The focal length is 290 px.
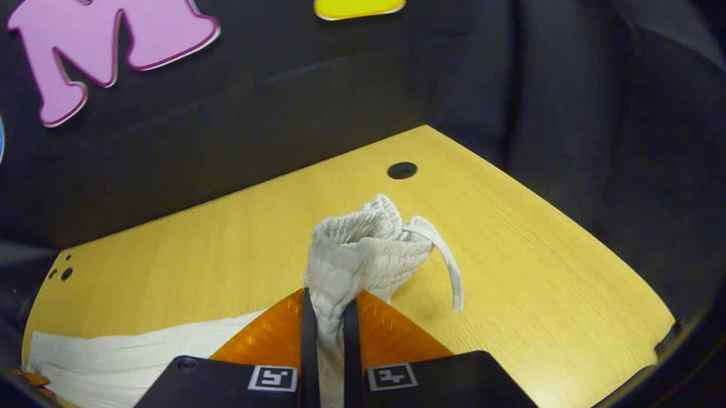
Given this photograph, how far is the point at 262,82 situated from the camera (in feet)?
1.314

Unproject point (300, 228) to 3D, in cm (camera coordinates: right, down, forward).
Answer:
(-9.3, 4.4, 41.6)

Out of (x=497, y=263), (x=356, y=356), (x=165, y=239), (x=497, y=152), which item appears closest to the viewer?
(x=356, y=356)

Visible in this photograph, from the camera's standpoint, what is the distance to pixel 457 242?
1.118ft

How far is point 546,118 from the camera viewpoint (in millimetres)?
517

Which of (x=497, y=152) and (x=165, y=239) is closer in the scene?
(x=165, y=239)

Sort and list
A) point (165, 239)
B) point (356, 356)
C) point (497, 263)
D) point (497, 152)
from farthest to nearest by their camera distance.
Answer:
point (497, 152) → point (165, 239) → point (497, 263) → point (356, 356)

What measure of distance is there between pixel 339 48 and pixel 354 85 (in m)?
0.089

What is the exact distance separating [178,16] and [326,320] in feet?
1.494

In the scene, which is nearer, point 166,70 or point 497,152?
point 166,70

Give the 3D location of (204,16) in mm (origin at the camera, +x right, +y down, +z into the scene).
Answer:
(-222, -304, 269)

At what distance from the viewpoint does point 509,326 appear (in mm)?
227

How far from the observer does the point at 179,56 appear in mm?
295

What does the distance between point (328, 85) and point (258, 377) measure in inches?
19.48

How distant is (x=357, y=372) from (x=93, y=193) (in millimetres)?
627

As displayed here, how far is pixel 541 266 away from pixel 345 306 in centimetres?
26.7

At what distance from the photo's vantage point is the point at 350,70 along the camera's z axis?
0.450 metres

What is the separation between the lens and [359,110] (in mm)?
526

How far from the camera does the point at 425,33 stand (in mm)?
446

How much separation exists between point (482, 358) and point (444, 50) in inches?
23.81

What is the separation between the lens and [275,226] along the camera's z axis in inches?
16.79

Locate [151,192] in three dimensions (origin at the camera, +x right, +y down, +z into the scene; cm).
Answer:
(-41.9, -1.2, 44.5)
